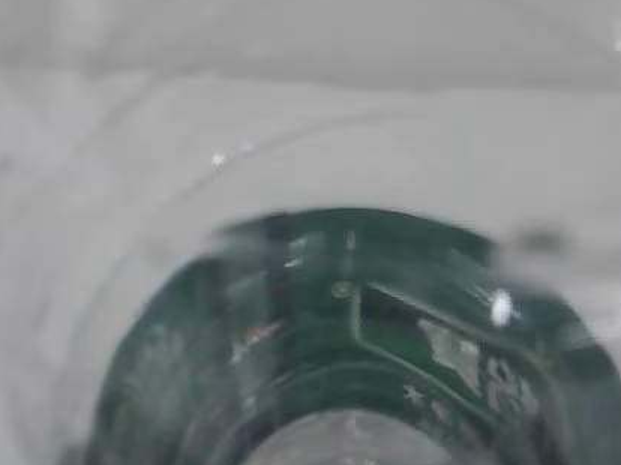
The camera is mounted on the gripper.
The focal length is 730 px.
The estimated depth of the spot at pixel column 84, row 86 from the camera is 37 cm.
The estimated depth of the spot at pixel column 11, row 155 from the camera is 31 cm.
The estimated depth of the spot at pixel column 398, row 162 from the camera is 31 cm.
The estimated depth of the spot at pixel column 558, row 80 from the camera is 37 cm.
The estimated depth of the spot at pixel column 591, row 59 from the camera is 37 cm.
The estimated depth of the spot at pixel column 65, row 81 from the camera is 37 cm.
